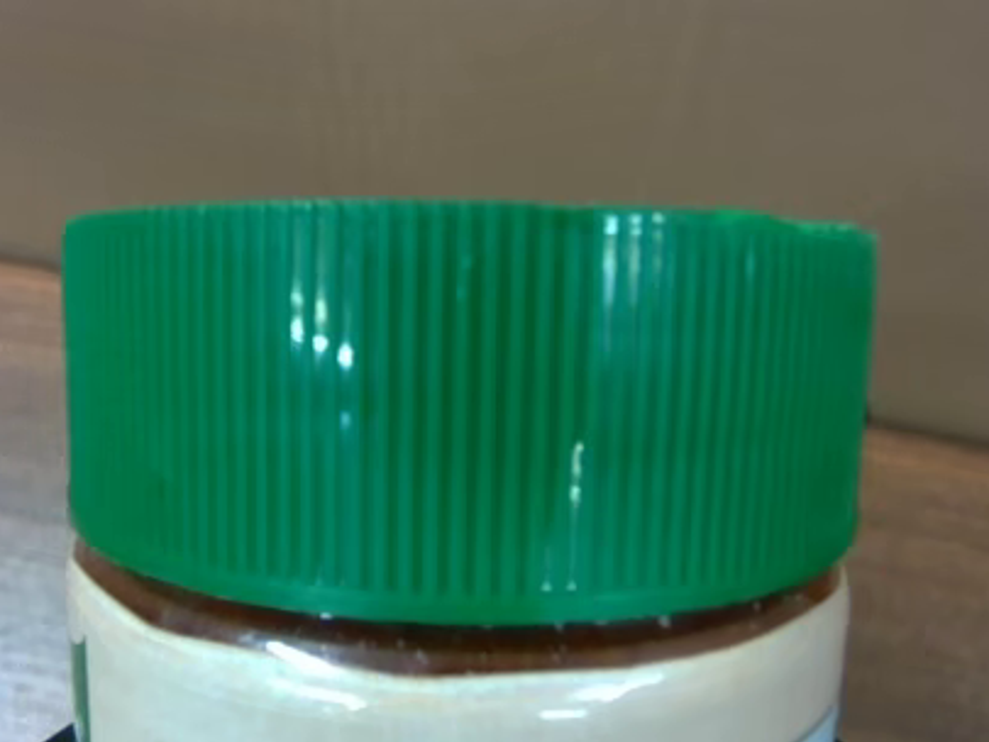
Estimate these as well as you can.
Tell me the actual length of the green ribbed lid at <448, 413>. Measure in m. Approx. 0.068 m.
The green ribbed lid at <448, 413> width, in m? Approx. 0.028 m.
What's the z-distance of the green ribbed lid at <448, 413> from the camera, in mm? Approx. 54 mm.
